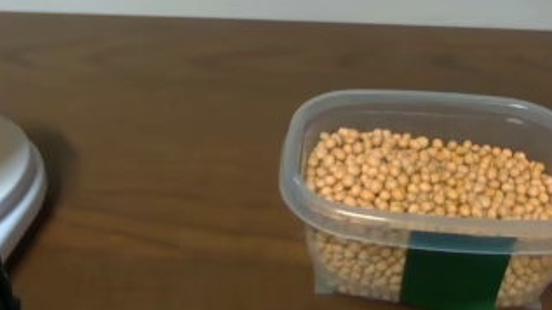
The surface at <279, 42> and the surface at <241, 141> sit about 175 mm from each other.
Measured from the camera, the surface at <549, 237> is 249 mm away.
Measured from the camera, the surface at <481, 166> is 311 mm away.
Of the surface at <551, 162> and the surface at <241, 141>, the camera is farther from the surface at <241, 141>.
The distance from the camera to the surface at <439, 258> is 266 mm.
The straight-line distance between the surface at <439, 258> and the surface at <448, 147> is 83 mm.
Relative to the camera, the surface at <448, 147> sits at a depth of 326 mm.
